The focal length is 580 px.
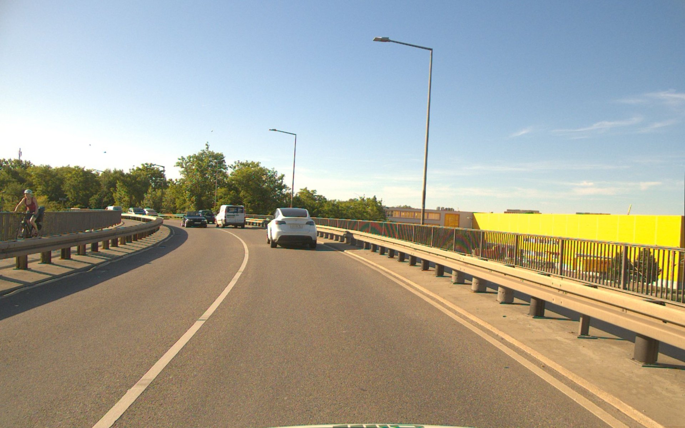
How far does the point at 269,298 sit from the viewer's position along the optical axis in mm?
10186

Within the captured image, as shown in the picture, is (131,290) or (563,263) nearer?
(131,290)

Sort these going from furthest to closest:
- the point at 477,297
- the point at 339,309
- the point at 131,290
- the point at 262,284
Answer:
the point at 262,284 > the point at 131,290 > the point at 477,297 > the point at 339,309

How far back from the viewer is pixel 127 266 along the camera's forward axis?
15363 millimetres

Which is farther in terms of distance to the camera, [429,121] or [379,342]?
[429,121]

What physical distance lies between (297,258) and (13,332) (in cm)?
1175

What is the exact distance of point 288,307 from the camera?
9232 millimetres

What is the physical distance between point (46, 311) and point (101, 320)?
4.21ft

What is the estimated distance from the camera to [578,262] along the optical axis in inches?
500

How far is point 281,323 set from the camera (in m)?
7.98

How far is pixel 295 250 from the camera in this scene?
72.1 feet

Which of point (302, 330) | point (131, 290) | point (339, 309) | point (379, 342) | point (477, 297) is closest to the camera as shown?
point (379, 342)

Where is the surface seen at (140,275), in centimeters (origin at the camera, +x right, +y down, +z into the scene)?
(-479, 142, 1328)

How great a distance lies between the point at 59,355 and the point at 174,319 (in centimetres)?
210

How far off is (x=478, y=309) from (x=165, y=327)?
4.61 meters

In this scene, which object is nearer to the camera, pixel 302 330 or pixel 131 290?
pixel 302 330

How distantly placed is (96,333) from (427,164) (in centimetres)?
1980

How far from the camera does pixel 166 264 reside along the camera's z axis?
52.9 ft

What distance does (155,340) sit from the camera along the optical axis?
6.84 meters

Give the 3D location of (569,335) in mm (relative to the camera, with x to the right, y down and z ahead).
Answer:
(2675, 1437, 6942)

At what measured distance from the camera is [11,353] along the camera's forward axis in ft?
20.1

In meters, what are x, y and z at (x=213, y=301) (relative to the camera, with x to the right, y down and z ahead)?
(-2.26, 1.46, 9.70)

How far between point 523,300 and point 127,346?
6434 mm
